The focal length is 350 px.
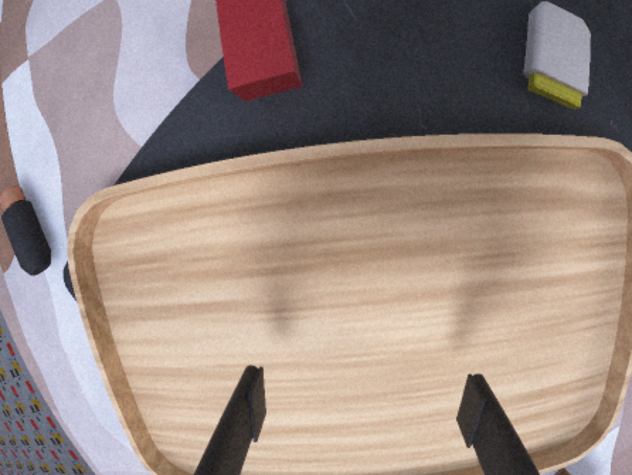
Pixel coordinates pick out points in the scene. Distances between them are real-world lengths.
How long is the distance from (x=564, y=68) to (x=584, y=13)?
0.05 m

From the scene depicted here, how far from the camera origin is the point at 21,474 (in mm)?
1317

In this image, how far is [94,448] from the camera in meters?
0.19

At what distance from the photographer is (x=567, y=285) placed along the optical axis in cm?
13.2

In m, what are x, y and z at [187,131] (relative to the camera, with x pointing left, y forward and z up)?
(0.057, 0.143, 0.048)

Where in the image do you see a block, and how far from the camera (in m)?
(257, 37), 0.115 m

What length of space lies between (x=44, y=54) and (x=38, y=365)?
0.671ft

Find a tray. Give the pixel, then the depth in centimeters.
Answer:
[369,306], 14.3 centimeters

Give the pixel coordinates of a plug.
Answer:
(557, 54)

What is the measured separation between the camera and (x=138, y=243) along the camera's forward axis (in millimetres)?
151

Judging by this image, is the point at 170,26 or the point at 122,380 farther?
the point at 122,380

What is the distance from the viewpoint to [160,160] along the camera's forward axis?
147 mm

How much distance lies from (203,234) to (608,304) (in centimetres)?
20.2

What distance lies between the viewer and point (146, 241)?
0.15m

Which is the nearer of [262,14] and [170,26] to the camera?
[262,14]

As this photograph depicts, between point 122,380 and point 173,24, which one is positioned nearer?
point 173,24

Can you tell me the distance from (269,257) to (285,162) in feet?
0.14

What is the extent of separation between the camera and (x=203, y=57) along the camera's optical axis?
0.457 feet

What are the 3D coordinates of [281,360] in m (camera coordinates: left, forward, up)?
(0.016, 0.151, -0.056)

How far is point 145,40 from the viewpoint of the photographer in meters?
0.14
